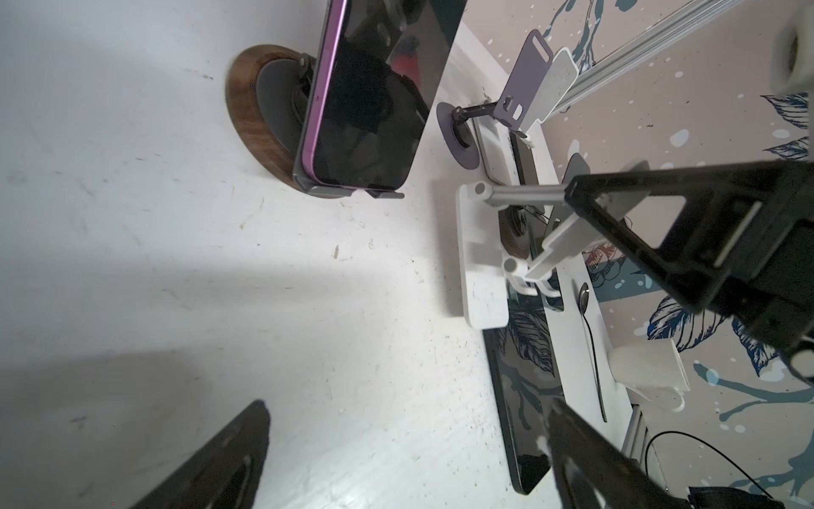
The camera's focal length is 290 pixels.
In which direction and by how much should the end effector translate sideways to align with the phone stand seen at column 269, row 73? Give it in m.
Answer:
Should be 0.076 m to the left.
fingertips to the phone stand seen at column 269, row 73, forward component along the gripper's pointing direction only? Give it in m.
Answer:
Around 0.122 m forward.
